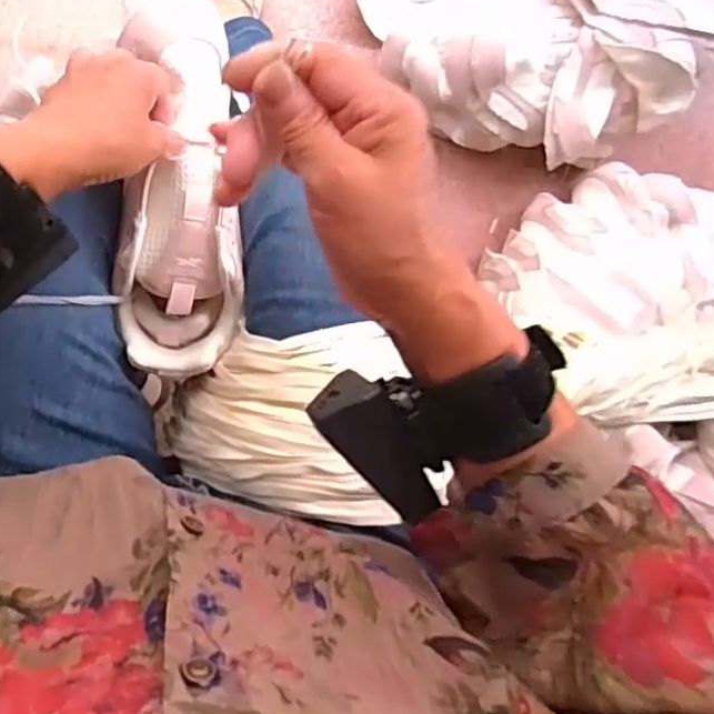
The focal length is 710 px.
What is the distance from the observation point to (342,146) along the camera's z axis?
9.89 inches

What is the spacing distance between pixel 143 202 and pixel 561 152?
0.59m

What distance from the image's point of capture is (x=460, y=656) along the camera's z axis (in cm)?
27.9

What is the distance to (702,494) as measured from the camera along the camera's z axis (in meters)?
0.89

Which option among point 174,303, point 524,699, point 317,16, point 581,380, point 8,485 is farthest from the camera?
point 317,16

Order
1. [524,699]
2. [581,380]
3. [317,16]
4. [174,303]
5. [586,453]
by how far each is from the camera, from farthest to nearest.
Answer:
1. [317,16]
2. [581,380]
3. [174,303]
4. [586,453]
5. [524,699]

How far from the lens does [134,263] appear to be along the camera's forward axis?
17.02 inches

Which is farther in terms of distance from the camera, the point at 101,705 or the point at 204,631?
the point at 204,631

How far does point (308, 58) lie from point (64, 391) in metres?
0.27

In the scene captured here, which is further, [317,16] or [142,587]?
[317,16]

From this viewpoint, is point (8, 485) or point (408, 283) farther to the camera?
point (8, 485)

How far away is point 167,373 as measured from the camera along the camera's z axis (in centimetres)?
47.2

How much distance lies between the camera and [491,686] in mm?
269

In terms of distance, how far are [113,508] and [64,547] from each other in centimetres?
2.7

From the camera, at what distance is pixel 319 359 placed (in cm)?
46.1

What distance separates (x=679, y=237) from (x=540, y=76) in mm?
242

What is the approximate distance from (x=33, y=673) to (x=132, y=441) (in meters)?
0.24

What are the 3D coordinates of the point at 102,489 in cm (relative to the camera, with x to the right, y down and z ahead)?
(-12.5, 6.4, 34.1)

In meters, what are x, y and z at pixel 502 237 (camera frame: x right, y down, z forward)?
(0.183, -0.158, 0.938)

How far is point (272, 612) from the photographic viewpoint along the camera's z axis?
0.30m

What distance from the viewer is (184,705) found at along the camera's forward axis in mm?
241

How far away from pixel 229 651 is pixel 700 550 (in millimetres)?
202

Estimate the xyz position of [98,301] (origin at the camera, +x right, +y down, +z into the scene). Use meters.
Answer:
(-0.169, -0.036, 0.440)
